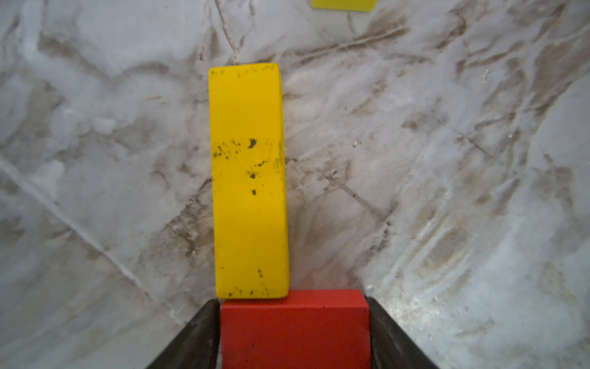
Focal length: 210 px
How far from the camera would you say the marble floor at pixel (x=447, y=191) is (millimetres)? Approx. 94 millimetres
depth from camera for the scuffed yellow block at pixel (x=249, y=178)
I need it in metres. Approx. 0.084 metres
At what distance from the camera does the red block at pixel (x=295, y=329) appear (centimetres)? Approx. 7.9 centimetres
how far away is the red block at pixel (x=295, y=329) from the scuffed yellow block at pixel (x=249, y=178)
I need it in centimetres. Approx. 5.7 centimetres
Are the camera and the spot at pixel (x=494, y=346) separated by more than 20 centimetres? No
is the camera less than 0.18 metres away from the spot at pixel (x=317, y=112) Yes
